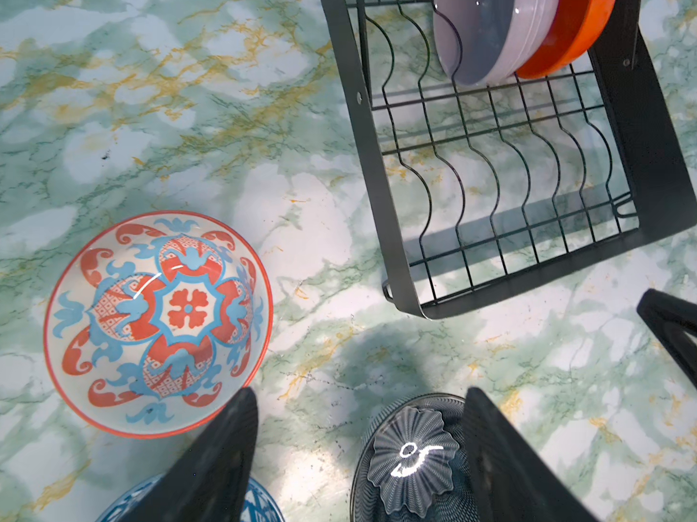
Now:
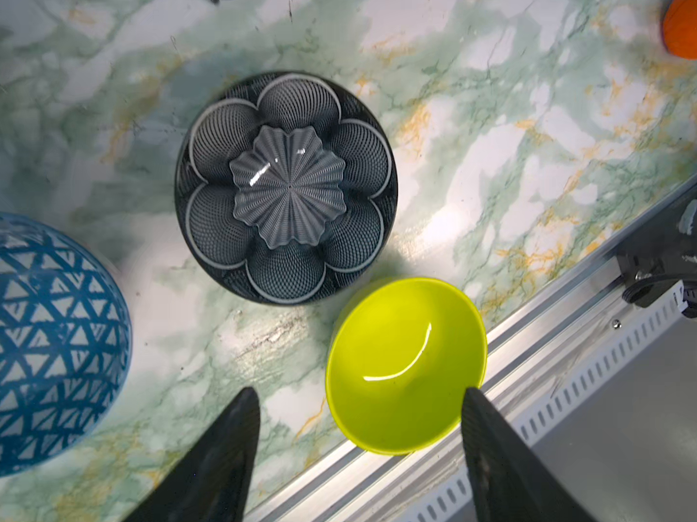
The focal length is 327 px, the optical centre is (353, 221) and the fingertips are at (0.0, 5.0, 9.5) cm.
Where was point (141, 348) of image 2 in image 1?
out of view
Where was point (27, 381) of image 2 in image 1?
out of view
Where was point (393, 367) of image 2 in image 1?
out of view
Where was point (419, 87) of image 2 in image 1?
[516, 377]
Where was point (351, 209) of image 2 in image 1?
[459, 491]
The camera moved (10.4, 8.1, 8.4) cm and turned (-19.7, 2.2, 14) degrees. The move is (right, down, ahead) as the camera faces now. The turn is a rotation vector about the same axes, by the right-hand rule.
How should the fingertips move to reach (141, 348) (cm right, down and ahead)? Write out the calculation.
Same point in image 1: out of view, so can't triangulate
Depth ≈ 21.3 cm
Right of the camera ≈ -13.9 cm
Down from the camera ≈ 7.8 cm
Offset = (right, down, depth) - fingertips = (-13.9, 7.8, 21.3) - (0.0, 5.0, 9.5) = (-13.9, 2.8, 11.8) cm
Between the fingers? no
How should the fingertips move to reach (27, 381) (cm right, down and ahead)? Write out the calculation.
Same point in image 1: out of view, so can't triangulate
Depth ≈ 17.4 cm
Right of the camera ≈ -17.5 cm
Down from the camera ≈ 8.0 cm
Offset = (right, down, depth) - fingertips = (-17.5, 8.0, 17.4) - (0.0, 5.0, 9.5) = (-17.5, 3.0, 7.9) cm
Between the fingers? no
